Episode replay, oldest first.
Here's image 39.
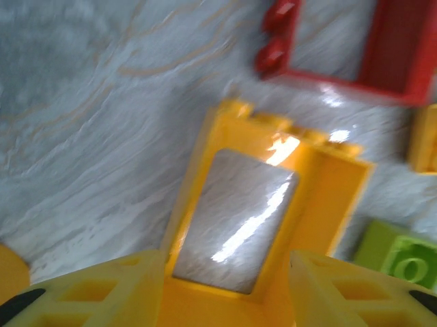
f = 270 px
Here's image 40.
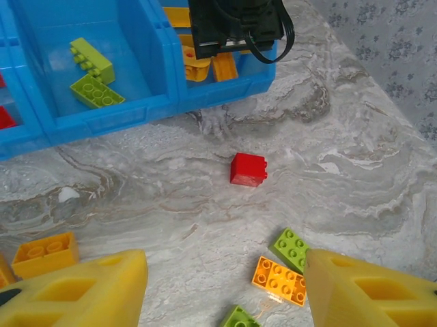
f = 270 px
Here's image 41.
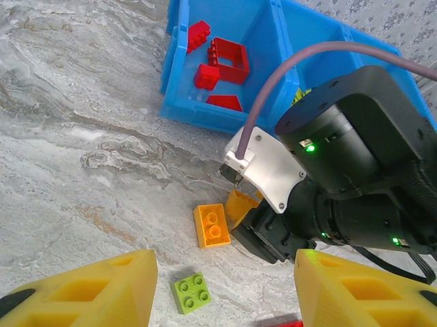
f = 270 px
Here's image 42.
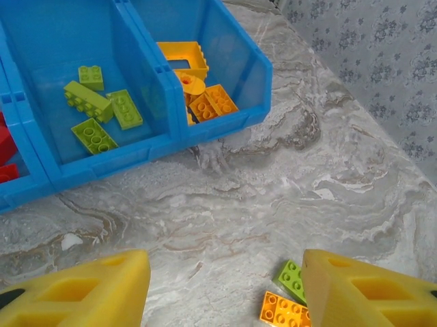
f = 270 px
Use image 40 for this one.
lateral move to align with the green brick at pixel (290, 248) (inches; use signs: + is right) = 3.1
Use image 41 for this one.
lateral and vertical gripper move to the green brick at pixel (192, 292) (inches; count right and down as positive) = [-1.3, 6.5]
